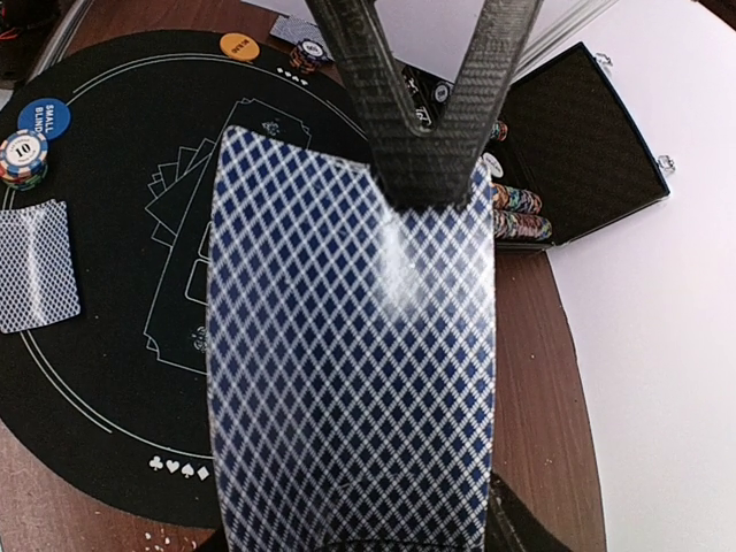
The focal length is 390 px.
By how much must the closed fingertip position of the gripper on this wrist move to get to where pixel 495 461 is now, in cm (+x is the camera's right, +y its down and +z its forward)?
(13.0, 14.9, 28.1)

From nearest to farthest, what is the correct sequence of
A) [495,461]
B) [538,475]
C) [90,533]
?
[90,533], [495,461], [538,475]

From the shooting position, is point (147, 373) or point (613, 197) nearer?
point (147, 373)

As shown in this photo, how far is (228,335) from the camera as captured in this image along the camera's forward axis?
61mm

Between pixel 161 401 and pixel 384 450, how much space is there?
21.5 centimetres

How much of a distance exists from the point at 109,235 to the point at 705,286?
677 millimetres

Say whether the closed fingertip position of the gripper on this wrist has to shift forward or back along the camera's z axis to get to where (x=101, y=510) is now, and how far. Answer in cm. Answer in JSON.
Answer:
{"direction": "forward", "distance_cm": 7.9}

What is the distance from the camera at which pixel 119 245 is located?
0.240 meters

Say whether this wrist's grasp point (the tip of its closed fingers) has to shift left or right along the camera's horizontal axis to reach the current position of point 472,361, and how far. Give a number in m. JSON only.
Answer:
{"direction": "right", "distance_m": 0.018}

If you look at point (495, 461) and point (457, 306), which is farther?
point (495, 461)

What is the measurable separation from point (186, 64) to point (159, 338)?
0.907ft

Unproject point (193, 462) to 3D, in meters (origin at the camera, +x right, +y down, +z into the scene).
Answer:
(-0.118, 0.125, 0.218)

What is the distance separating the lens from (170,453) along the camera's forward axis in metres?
0.212

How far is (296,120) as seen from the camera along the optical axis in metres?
0.386

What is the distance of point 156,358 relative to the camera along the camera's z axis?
0.231 m

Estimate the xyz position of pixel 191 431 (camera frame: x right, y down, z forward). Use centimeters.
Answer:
(-12.1, 10.6, 22.6)

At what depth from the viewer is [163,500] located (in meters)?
0.196

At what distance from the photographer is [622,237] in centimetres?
51.6

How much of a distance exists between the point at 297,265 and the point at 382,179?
2.4 centimetres

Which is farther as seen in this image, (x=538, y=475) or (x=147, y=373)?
(x=538, y=475)

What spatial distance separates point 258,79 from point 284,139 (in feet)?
0.282

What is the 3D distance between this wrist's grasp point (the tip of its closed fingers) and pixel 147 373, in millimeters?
200

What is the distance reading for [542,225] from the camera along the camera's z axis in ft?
1.791

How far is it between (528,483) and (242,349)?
0.456 meters

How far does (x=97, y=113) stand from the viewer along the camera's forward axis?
10.10 inches

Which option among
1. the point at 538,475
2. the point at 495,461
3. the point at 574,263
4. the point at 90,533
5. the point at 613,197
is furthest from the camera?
the point at 574,263

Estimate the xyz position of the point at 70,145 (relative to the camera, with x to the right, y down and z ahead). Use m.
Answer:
(-0.241, -0.101, 0.235)
